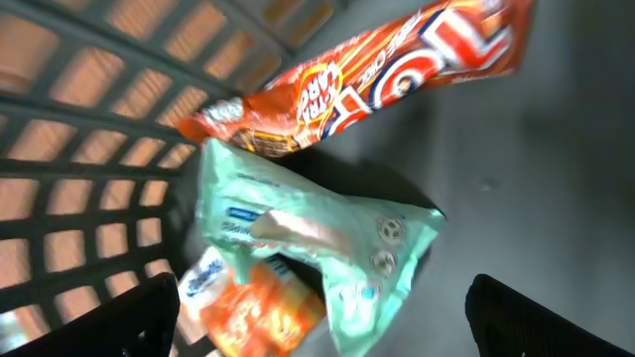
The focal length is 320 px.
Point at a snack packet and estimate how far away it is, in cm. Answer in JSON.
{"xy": [452, 44], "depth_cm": 12.5}
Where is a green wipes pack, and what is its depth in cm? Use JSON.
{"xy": [248, 204], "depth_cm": 15.5}
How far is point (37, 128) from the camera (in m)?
0.13
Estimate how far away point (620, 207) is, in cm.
14.6
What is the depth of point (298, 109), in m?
0.17
